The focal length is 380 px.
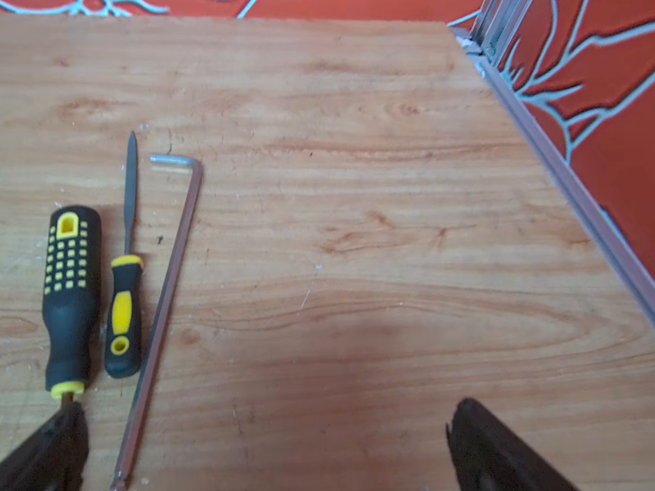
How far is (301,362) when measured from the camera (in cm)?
20.1

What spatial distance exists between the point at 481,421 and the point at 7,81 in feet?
1.300

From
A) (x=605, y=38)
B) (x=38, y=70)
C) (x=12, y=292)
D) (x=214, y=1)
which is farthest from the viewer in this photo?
(x=214, y=1)

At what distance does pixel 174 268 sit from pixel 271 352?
0.235 ft

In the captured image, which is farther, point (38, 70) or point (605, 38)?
point (605, 38)

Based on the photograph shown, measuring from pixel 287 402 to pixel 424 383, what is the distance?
0.231 feet

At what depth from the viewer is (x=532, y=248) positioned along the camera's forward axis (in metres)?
0.270

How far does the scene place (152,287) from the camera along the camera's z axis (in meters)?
0.205

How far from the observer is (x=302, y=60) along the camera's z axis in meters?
0.355

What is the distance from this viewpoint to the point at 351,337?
0.214m

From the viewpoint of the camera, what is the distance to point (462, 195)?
0.946 feet

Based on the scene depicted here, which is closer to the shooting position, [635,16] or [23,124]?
[23,124]

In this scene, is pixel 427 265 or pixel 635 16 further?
pixel 635 16

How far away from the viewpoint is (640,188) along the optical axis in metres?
0.341

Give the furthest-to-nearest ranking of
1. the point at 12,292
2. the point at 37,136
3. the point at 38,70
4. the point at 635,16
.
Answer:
the point at 635,16
the point at 38,70
the point at 37,136
the point at 12,292

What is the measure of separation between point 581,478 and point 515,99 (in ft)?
1.214

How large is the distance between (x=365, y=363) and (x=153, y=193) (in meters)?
0.167

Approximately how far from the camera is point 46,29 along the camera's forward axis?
323mm

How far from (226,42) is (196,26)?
0.043 meters

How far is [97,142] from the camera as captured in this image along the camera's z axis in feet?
0.844

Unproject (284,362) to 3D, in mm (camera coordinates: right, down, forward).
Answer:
(-24, 55, 199)

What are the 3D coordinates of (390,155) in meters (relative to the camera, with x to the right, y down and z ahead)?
(0.046, -0.067, 0.299)

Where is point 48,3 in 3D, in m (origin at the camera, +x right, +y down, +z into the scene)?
(-0.309, -0.251, 0.354)
